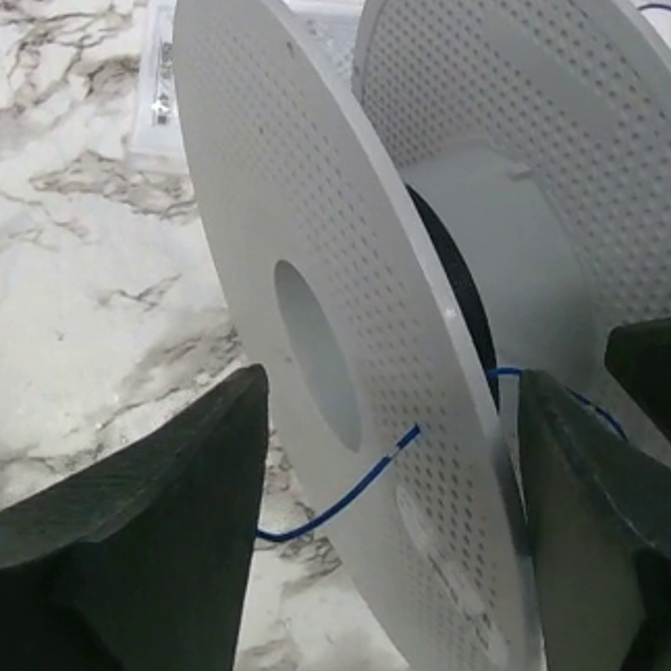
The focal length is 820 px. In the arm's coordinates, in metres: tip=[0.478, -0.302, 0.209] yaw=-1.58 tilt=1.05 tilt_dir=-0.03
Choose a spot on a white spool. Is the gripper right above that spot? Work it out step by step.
White spool: pixel (570, 150)
Going straight down, the gripper lands at: (391, 388)
Offset right in the picture ≈ 0.041 m
Offset up in the picture ≈ 0.054 m
Picture right, in the arm's axes = (cos(yaw), sin(yaw)) = (cos(-1.58), sin(-1.58)) = (-0.009, -1.000)
Picture up, in the arm's axes = (-sin(yaw), cos(yaw)) = (1.000, -0.009)
Move = offset right × picture right + offset up × picture up = 0.041 × (-0.009, -1.000) + 0.054 × (1.000, -0.009) = (0.054, -0.041) m
Goal = tip + move = (0.478, -0.302) + (0.054, -0.041) = (0.532, -0.343) m
Distance to move = √(0.054² + (-0.041)²) = 0.068 m
Lined up (within 0.02 m)? 0.068 ≥ 0.02, so no
